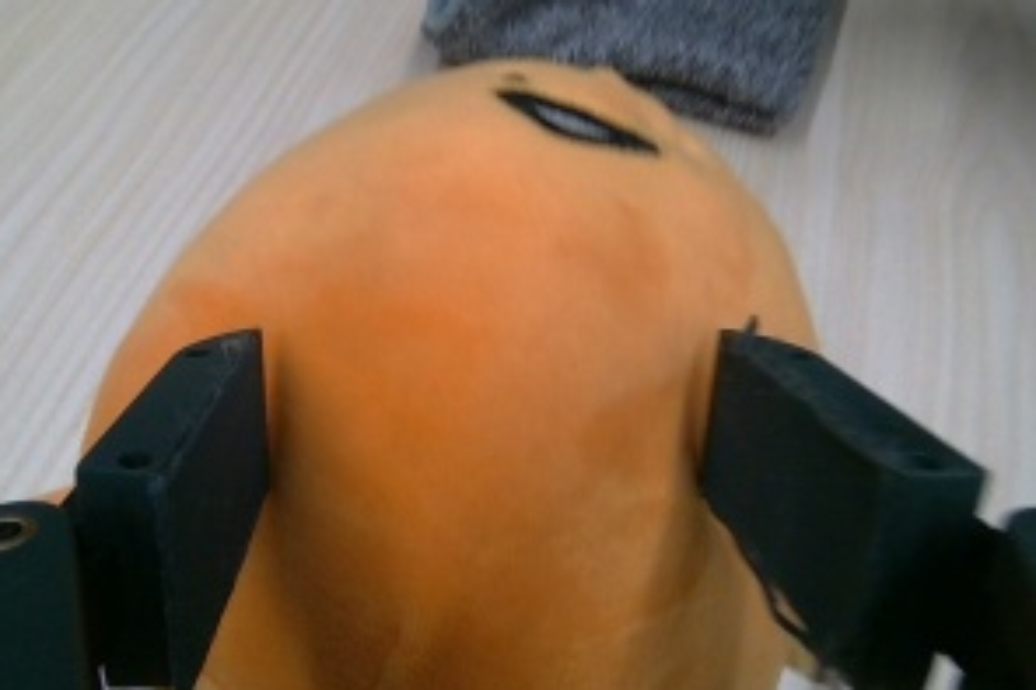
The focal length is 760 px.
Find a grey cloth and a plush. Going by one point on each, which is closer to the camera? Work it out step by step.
Grey cloth: pixel (649, 1), depth ≈ 27.4 cm
Plush: pixel (502, 450), depth ≈ 9.0 cm
Compare the depths: 9.0 < 27.4
Answer: plush
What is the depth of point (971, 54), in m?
0.28
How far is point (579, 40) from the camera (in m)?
0.26
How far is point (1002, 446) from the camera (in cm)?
19.6
